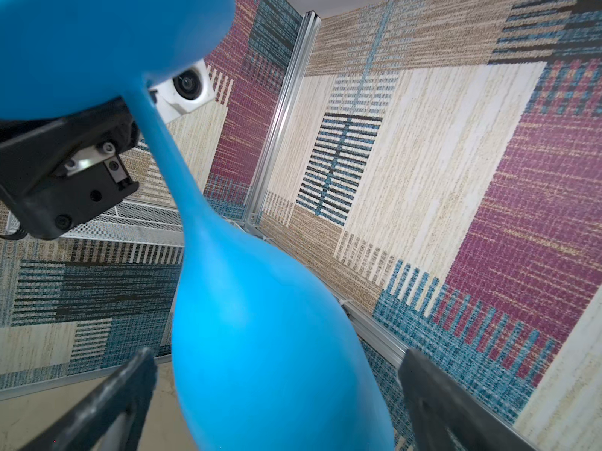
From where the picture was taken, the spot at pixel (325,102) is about 61.5 cm away.
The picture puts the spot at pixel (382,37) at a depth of 52.3 cm.
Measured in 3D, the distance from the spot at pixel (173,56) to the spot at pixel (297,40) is 72.7 cm.
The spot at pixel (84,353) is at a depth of 58.3 cm.
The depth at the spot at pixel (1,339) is 46.7 cm.
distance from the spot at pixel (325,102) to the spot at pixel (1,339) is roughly 84.6 cm
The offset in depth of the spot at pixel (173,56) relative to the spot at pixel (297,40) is -59.8 cm.
